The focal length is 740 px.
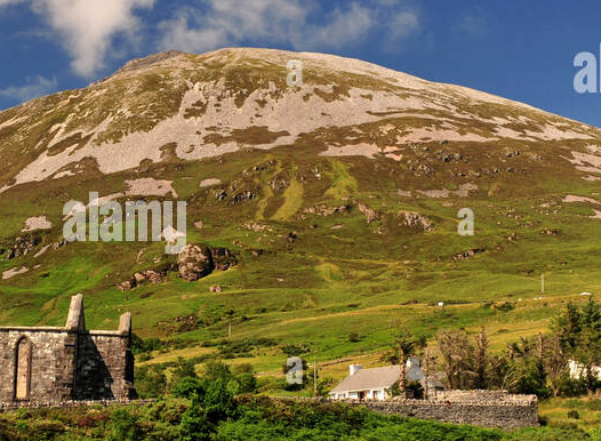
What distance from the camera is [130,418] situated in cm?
2976

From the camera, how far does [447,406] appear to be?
140ft

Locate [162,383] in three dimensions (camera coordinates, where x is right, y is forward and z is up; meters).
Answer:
(-13.41, 70.18, -15.99)

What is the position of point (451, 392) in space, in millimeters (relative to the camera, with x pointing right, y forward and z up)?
(9869, 53577, -11958)

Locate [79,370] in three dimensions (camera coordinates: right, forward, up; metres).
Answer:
(-14.42, 46.12, -9.91)

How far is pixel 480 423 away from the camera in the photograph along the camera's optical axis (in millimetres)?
42102

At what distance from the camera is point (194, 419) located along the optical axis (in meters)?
31.5

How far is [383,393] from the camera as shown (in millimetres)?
65421

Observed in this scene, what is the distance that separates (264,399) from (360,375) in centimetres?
3531

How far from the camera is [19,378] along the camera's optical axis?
44.7 metres

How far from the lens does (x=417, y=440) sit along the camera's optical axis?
3428cm

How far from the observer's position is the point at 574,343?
8088 cm

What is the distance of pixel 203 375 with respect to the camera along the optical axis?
7243 centimetres
